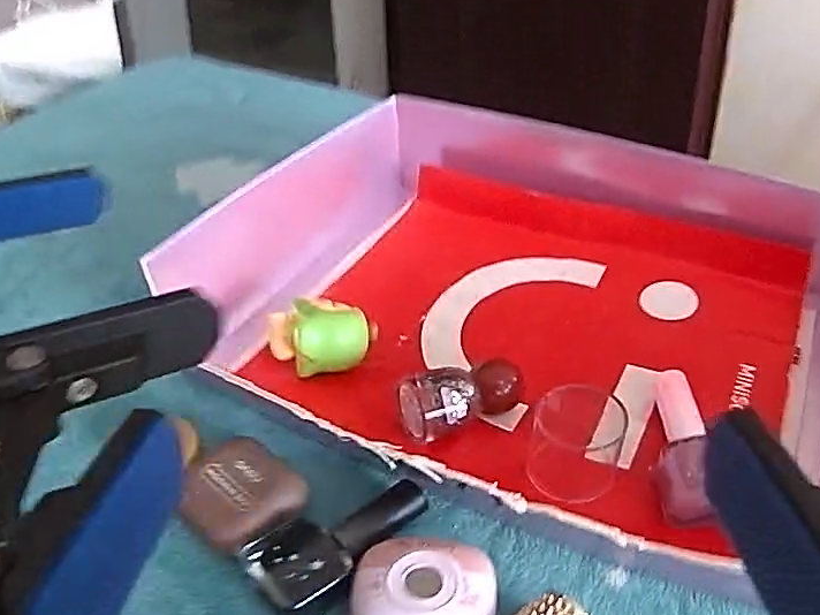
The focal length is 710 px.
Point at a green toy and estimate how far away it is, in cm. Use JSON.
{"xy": [331, 336], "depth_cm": 31.5}
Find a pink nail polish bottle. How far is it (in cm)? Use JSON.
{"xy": [684, 467], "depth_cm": 25.8}
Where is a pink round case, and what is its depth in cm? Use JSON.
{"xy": [429, 595], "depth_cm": 21.6}
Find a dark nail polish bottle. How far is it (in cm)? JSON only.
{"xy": [325, 547], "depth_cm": 23.6}
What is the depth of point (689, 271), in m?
0.390
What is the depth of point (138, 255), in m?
0.429
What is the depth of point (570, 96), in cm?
120.8
